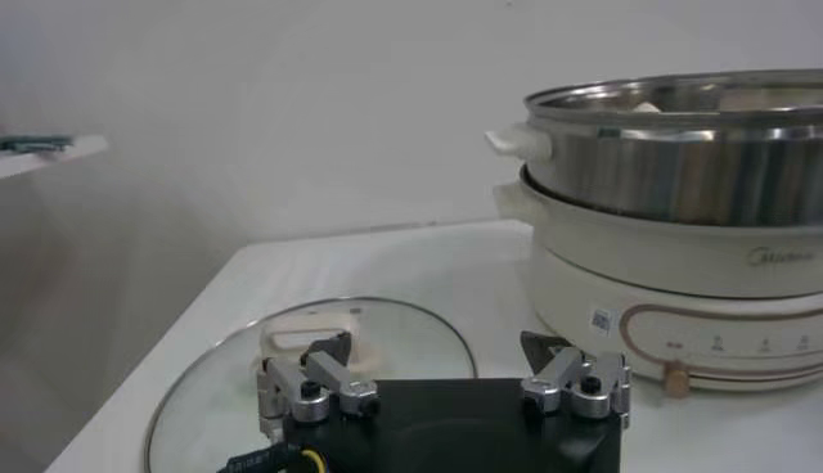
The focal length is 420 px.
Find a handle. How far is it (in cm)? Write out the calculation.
Pixel: (521, 142)
Edge pixels: (488, 141), (551, 141)
Size in the image = 551 - 488 = 63 px
Actual size ≈ 5.5 cm
Distance = focal length * actual size / size in the image = 420 * 5.5 / 63 = 36.7 cm
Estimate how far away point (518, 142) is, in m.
0.354
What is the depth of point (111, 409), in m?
0.381
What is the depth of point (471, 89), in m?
0.634
